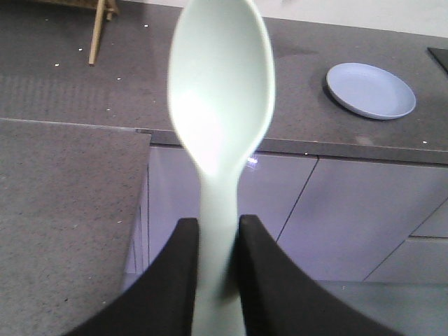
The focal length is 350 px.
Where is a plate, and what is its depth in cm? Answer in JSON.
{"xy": [372, 92], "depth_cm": 90.9}
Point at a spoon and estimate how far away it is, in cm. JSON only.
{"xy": [221, 80], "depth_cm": 14.2}
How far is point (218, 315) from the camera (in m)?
0.11
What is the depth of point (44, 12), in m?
1.00
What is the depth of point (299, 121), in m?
0.81
